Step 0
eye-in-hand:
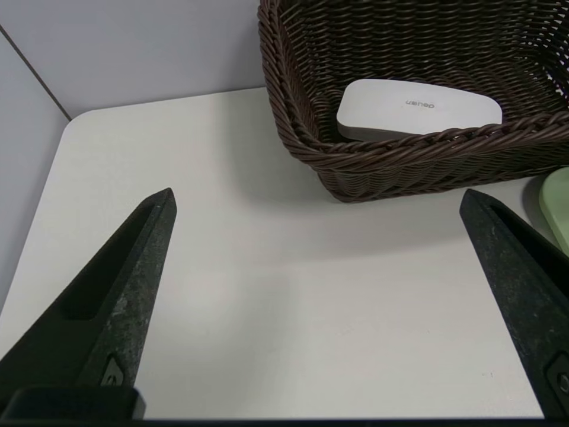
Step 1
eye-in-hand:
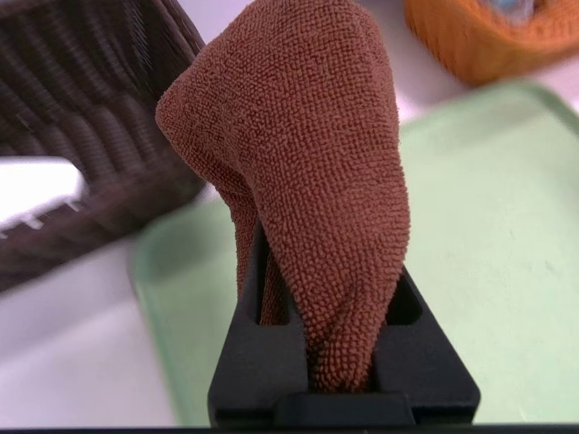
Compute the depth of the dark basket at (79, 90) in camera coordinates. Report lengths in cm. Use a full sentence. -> Along the camera's viewing axis, the dark basket at (79, 90) is 32.4 centimeters out.
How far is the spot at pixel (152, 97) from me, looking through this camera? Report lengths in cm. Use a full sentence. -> The spot at pixel (152, 97) is at a depth of 34.5 centimeters.
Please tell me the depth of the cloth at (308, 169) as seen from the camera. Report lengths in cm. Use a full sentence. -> The range from the camera to the cloth at (308, 169) is 8.4 centimeters.
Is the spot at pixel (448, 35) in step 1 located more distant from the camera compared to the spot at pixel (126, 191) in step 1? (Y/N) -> Y.
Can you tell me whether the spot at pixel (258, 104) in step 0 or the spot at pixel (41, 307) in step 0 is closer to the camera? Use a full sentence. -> Measured from the camera, the closer of the spot at pixel (258, 104) in step 0 and the spot at pixel (41, 307) in step 0 is the spot at pixel (41, 307) in step 0.
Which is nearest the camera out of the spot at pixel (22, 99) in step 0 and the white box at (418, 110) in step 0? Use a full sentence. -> Of the white box at (418, 110) in step 0 and the spot at pixel (22, 99) in step 0, the one nearer the lens is the white box at (418, 110) in step 0.
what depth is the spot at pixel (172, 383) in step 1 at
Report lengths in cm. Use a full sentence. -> From the look of it, the spot at pixel (172, 383) in step 1 is 24.5 centimeters from the camera.
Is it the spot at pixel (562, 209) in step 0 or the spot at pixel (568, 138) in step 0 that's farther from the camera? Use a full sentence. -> Of the spot at pixel (562, 209) in step 0 and the spot at pixel (568, 138) in step 0, the one with the larger depth is the spot at pixel (562, 209) in step 0.
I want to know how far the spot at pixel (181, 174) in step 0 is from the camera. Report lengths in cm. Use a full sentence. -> The camera sees the spot at pixel (181, 174) in step 0 at a depth of 35.5 centimeters.
